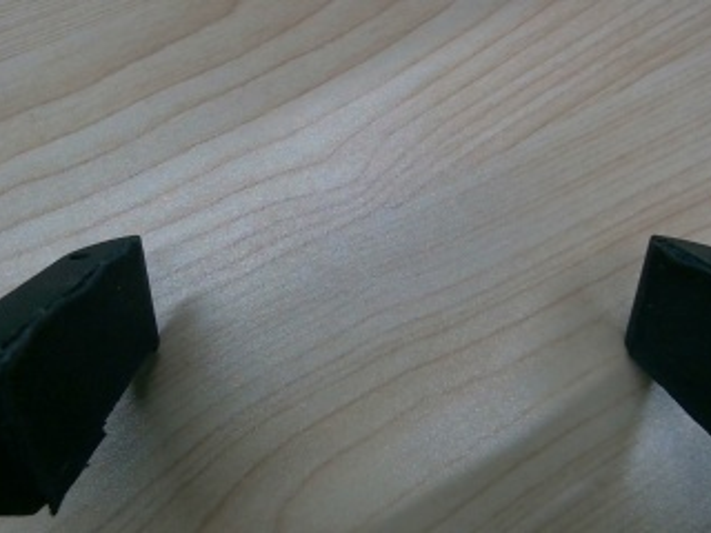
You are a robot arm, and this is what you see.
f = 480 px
### distance camera the surface at [136, 458]
No need to be exact.
approx. 0.09 m

### How far is the surface at [238, 323] from where the picture was taken? No need to be exact.
approx. 0.10 m

### Estimate how far the surface at [136, 458] lies from the surface at [587, 23] in the physical scene. No need to be exact.
approx. 0.15 m

